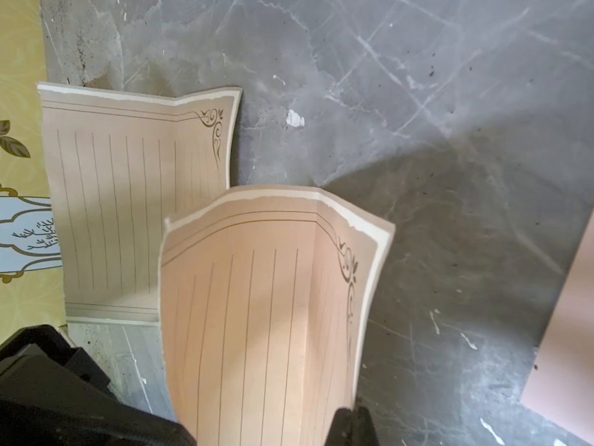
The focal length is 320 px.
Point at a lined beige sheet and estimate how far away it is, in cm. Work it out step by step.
Pixel: (135, 151)
Edge pixels: (134, 321), (139, 95)
Span in pixels = sqrt((139 - 134)**2 + (321 - 95)**2) = 226 px
True span ~ 18.1 cm
Distance = focal length * true span / span in pixels = 320 * 18.1 / 226 = 25.6 cm
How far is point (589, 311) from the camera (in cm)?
10.6
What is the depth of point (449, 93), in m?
0.13
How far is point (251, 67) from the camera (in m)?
0.20
